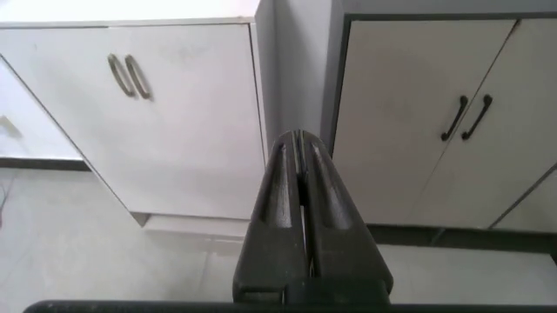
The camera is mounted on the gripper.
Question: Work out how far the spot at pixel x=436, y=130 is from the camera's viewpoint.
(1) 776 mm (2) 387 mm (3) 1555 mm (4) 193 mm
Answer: (1) 776 mm

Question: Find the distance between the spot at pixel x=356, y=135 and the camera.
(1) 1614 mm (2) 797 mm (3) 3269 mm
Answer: (2) 797 mm

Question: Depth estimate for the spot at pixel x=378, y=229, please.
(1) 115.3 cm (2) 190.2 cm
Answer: (1) 115.3 cm

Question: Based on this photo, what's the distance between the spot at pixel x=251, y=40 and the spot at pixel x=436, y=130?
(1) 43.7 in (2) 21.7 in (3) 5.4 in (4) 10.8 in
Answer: (2) 21.7 in

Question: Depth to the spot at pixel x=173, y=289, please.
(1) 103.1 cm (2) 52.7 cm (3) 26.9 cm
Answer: (1) 103.1 cm

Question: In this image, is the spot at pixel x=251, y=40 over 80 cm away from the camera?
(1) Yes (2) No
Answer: (2) No

